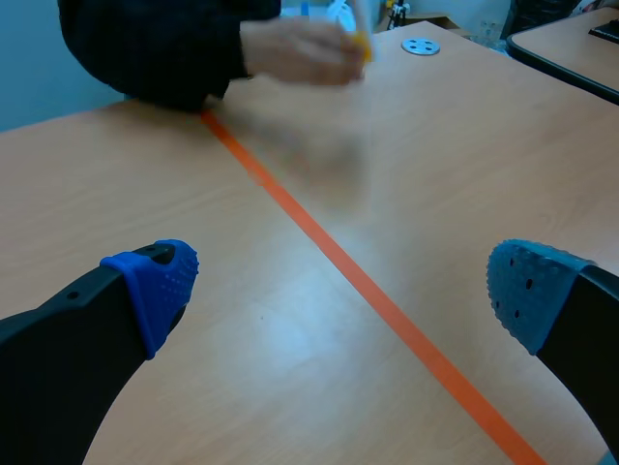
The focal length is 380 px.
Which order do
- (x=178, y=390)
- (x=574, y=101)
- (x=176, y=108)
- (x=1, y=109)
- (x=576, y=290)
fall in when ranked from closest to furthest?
(x=576, y=290) < (x=178, y=390) < (x=176, y=108) < (x=574, y=101) < (x=1, y=109)

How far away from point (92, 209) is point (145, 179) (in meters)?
0.066

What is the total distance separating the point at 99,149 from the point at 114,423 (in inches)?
13.24

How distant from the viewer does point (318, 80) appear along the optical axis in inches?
17.36

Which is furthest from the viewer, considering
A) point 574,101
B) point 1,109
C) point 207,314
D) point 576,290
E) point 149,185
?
point 1,109

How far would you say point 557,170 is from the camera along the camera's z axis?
47.8 cm

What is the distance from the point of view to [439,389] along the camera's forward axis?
30.1cm

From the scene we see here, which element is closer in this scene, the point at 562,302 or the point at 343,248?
the point at 562,302

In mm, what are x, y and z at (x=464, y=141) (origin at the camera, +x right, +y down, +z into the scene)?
(203, -131, 506)

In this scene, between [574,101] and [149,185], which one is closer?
[149,185]

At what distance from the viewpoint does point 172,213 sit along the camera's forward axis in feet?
1.338

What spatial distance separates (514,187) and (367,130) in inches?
7.75

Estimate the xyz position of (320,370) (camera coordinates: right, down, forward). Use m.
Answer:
(0.006, 0.106, 0.308)

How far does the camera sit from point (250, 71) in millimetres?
463

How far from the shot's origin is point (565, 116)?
558 mm

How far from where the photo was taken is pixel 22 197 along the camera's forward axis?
1.365 feet

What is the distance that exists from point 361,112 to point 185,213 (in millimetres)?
283

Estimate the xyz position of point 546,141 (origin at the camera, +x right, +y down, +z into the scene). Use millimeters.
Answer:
(321, -134, 516)

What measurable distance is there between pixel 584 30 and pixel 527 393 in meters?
0.880

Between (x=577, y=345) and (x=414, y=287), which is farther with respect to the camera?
(x=414, y=287)

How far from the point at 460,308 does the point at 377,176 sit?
184 millimetres

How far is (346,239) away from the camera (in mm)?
394

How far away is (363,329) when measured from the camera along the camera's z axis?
33.2cm
